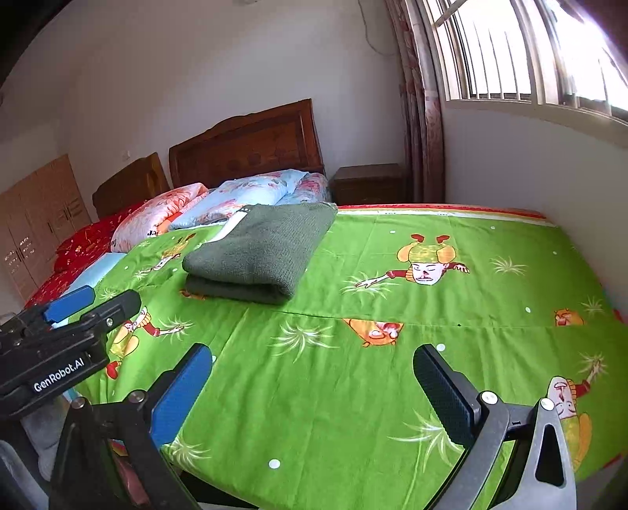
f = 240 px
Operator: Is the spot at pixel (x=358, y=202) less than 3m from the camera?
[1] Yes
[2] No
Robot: [1] Yes
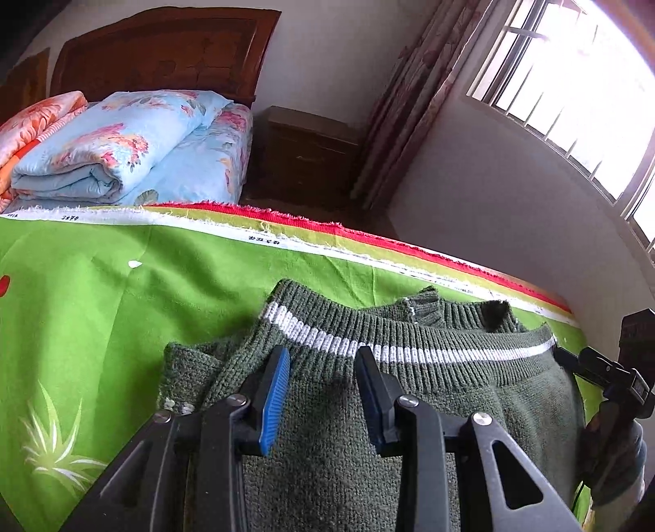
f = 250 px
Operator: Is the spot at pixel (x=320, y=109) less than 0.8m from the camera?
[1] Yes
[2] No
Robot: [2] No
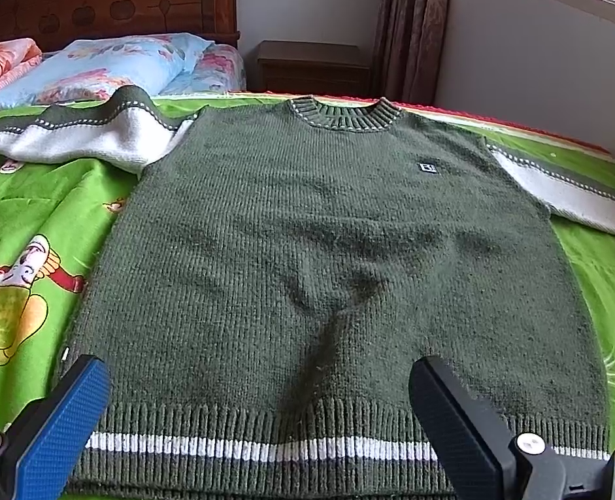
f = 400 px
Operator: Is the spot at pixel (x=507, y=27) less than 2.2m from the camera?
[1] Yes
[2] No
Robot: [1] Yes
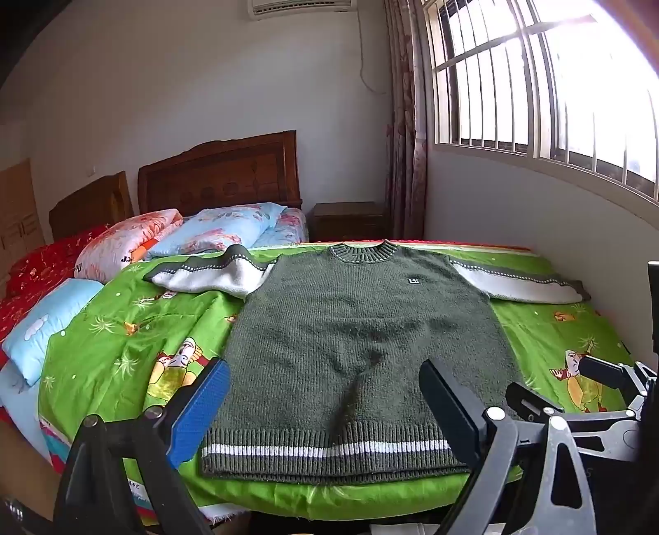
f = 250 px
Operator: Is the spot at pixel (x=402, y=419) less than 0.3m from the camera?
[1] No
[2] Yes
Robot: [2] Yes
